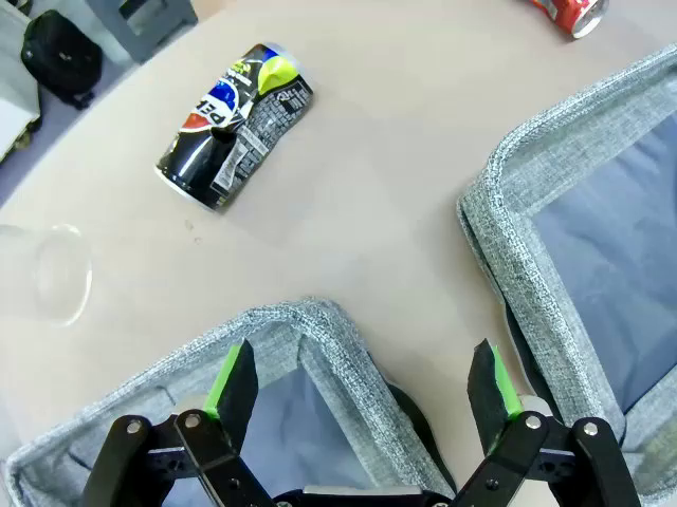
> the depth at point column 113, row 59? A rough figure will do.
1.39 m
> Which is at less depth: point column 464, row 432 or point column 368, row 404?
point column 368, row 404
> What depth would a depth sensor at the camera report for point column 578, row 232? A rough figure will do.
0.22 m
> What distance separates point column 115, row 120 from the camera? A rough figure will do.
0.28 m
> What's the distance to point column 426, row 38 from the camera position? A rough figure will do.
0.25 m
> Depth reading at point column 339, row 106? A rough figure will do.
0.25 m
> So how far is point column 426, row 38 from point column 464, row 432? A rough figure will do.
0.28 m
